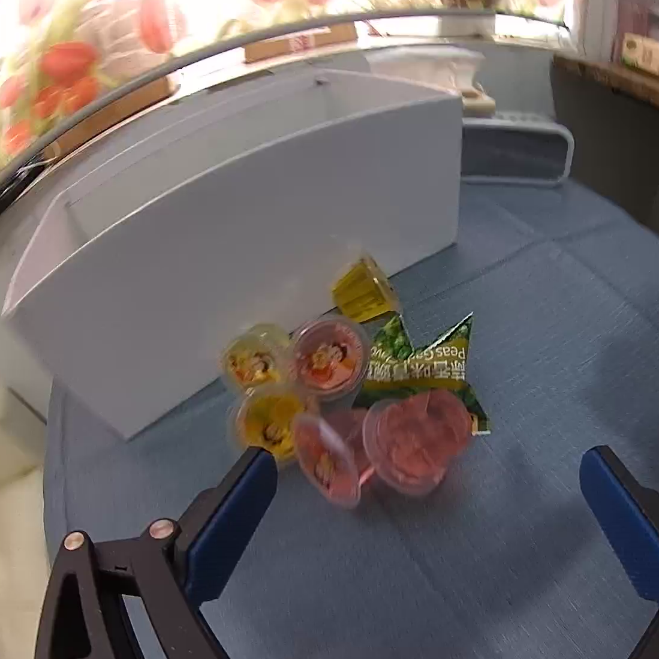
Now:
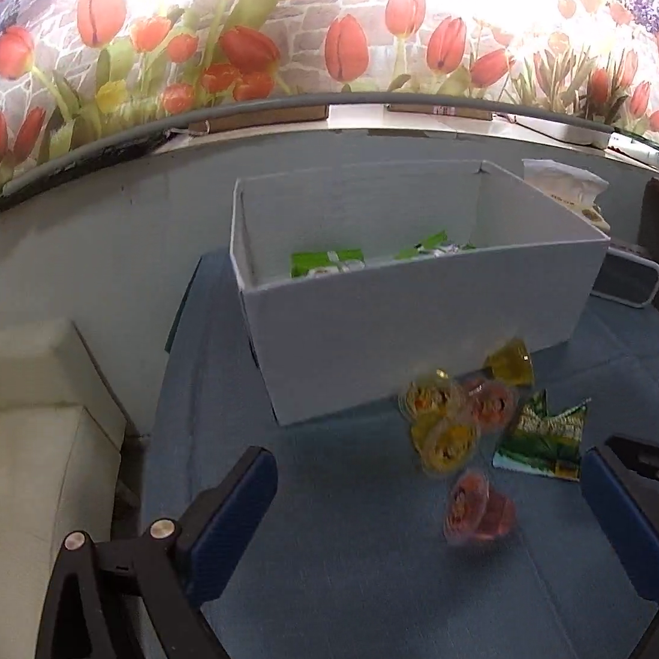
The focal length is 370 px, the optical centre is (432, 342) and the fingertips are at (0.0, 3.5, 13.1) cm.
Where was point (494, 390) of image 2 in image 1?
[324, 336]
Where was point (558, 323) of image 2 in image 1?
[430, 223]
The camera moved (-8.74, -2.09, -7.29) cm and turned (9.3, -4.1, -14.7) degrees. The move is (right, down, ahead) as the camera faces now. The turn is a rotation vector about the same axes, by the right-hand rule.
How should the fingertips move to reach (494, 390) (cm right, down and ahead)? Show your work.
Match in image 1: (324, 336)
Lens distortion: small
Corrected for the turn = (324, 336) rotated by (-9.3, 4.1, 14.7) degrees = (349, 372)
Parallax in x = 349 - 494 = -145 px
Pixels from centre = 349 - 432 = -83 px
Depth = (focal length * move right - pixels from centre * move ahead) / parallax = (370 * (-8.74) - (-83) * (-7.29)) / (-145) = (-3233.8 - 605.07) / (-145) = -3838.87 / (-145) = 26.5 cm
Right of the camera = (x - centre x) * depth / focal length = (494 - 432) * 26.5 / 370 = 4.4 cm
Down from the camera = (y - centre y) * depth / focal length = (390 - 342) * 26.5 / 370 = 3.4 cm
Offset = (right, down, depth) - fingertips = (4.4, 3.4, 26.5) - (0.0, 3.5, 13.1) = (4.4, -0.1, 13.4) cm
If I closed now, would that point be between the fingertips? no
